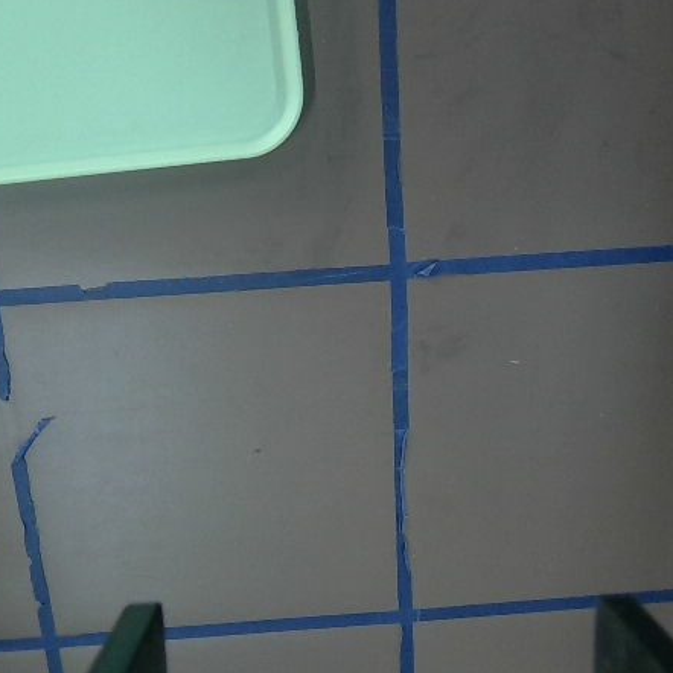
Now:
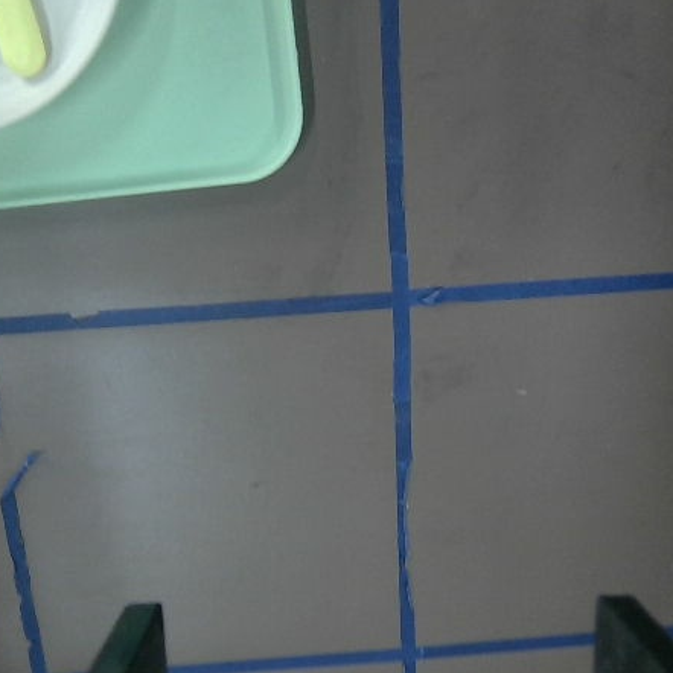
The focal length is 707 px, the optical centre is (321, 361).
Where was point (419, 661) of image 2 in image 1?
[416, 623]
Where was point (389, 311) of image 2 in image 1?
[386, 283]
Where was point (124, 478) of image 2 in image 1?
[131, 445]
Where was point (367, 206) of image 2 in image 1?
[366, 181]
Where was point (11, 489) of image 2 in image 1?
[22, 454]
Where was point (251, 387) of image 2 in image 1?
[254, 357]
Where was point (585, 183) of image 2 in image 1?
[576, 159]
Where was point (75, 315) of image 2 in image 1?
[85, 287]
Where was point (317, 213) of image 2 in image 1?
[317, 188]
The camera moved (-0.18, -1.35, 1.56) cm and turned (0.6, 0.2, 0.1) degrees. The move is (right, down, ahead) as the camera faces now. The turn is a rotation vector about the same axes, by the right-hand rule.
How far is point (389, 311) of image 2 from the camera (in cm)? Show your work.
Match in image 1: (386, 283)
Lens distortion: small
Corrected for the turn = (386, 283) rotated by (-0.6, -0.2, -0.1) degrees = (383, 290)
Parallax in y = 290 - 311 = -21 px
Pixels from centre = 290 - 361 = -71 px
Depth = (focal length * move down - pixels from centre * move ahead) / parallax = (707 * (-1.35) - (-71) * 1.56) / (-21) = (-954.45 - (-110.76)) / (-21) = -843.69 / (-21) = 40.2 cm
